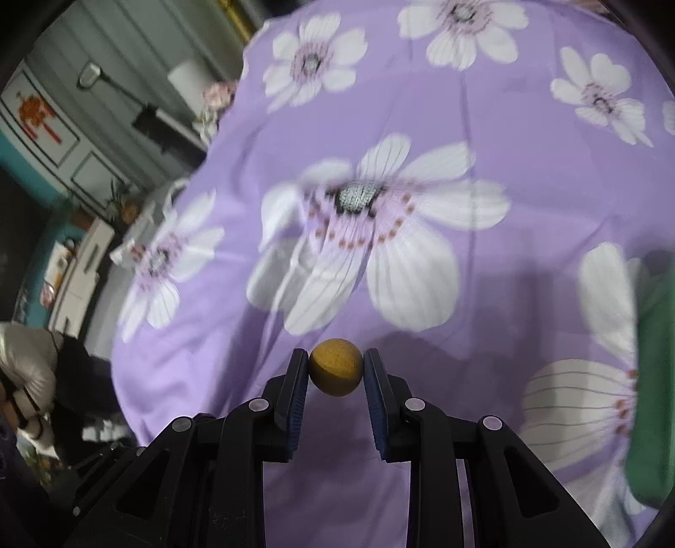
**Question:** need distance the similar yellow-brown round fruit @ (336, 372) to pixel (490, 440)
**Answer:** 65mm

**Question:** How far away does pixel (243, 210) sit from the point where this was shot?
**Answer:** 291mm

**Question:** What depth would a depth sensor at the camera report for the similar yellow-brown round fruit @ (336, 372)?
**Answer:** 102mm

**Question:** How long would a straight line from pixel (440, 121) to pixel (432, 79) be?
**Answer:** 149mm

